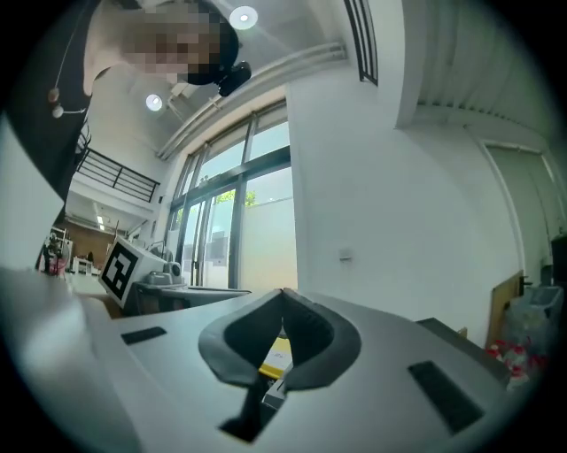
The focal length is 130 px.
Input: Estimate the camera's range to pixel (266, 183). Reply in plain English.
Output: Close to 172cm.
Input: Roughly how far is pixel (399, 253) from pixel (229, 226) in the actual scene? Reply in plain English.
Output: The distance is about 189cm.
Input: I'm wondering how far pixel (267, 166) is from pixel (266, 183). Reply in plain English.
Output: approx 25cm
Input: How far from the camera would you say pixel (267, 166) is? Reply in plain English.
Output: About 173cm from the camera.
